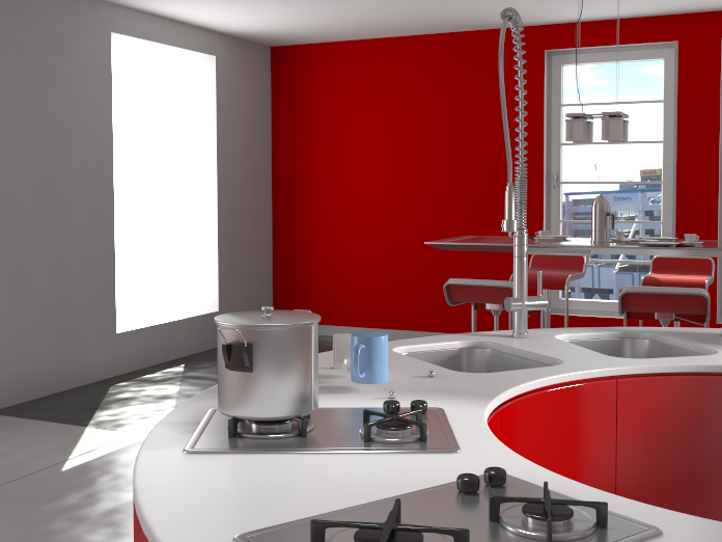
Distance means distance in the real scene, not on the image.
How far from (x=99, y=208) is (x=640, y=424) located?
15.6 feet

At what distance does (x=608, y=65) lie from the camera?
7.18 meters

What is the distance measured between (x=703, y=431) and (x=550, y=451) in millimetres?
430

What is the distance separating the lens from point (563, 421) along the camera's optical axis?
2.16 metres

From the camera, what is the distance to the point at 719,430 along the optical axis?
228cm

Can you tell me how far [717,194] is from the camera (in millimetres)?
6827

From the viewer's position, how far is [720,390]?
2266 mm

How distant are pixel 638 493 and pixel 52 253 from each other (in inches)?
178

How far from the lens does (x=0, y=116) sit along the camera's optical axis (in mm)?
5424

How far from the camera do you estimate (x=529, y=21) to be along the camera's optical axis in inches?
279

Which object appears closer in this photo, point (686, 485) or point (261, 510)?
point (261, 510)

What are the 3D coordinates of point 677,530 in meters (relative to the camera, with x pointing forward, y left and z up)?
(1.17, -0.40, -0.32)

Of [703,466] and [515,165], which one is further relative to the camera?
[515,165]

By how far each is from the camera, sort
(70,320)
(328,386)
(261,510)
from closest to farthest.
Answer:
(261,510), (328,386), (70,320)

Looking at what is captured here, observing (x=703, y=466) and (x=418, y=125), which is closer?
(x=703, y=466)

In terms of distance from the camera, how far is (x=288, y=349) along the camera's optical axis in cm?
156

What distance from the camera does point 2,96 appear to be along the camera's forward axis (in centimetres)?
543

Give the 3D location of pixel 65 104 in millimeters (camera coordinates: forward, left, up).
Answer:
(5919, 1919, 1082)

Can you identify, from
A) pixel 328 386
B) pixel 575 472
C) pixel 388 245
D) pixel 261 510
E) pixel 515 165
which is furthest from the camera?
pixel 388 245

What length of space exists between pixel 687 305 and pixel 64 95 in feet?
13.2

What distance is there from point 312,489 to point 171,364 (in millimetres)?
5740

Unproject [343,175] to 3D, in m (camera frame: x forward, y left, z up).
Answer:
(8.07, 0.15, 0.84)

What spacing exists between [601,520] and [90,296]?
5479 mm
